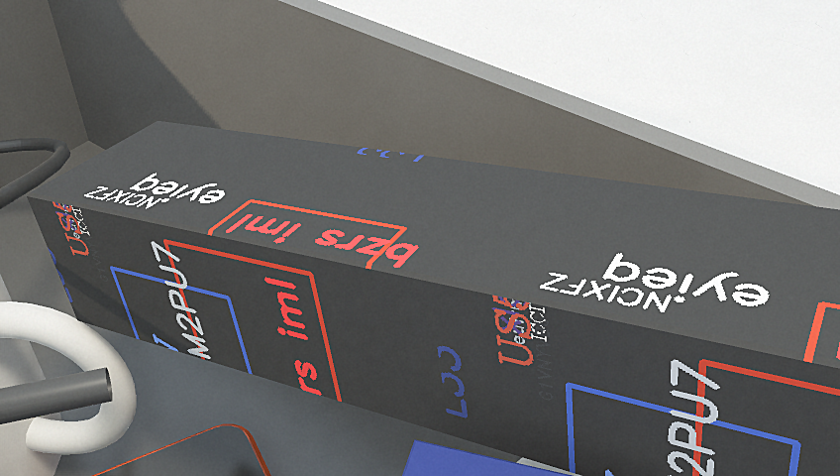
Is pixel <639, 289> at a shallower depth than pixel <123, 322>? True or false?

true

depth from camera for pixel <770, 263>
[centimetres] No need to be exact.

Along the camera's viewing axis, pixel <770, 263> is 14 cm out.

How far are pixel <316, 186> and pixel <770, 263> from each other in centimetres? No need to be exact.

Taking depth into account, pixel <316, 186> and pixel <770, 263> are 10 cm apart.

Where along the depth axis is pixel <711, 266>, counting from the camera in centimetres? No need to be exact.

The image puts pixel <711, 266> at a depth of 15 cm.

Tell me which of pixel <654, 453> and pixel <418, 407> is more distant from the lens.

Of pixel <654, 453> and pixel <418, 407>, the more remote from the camera is pixel <418, 407>.

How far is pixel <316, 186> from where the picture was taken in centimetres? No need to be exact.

The z-distance from the camera to pixel <316, 186> is 19 cm.

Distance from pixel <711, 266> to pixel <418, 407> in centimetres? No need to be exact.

The distance of pixel <418, 407> from pixel <711, 266> is about 7 cm.

